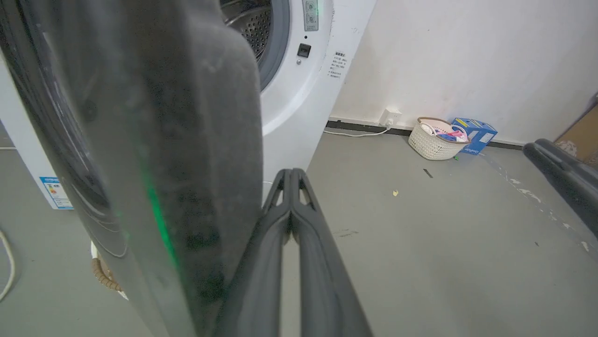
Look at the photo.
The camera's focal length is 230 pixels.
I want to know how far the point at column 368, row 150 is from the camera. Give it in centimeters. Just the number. 117.6
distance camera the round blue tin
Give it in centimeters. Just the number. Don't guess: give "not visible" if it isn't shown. not visible
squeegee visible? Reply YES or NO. NO
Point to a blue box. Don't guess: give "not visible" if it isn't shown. column 472, row 133
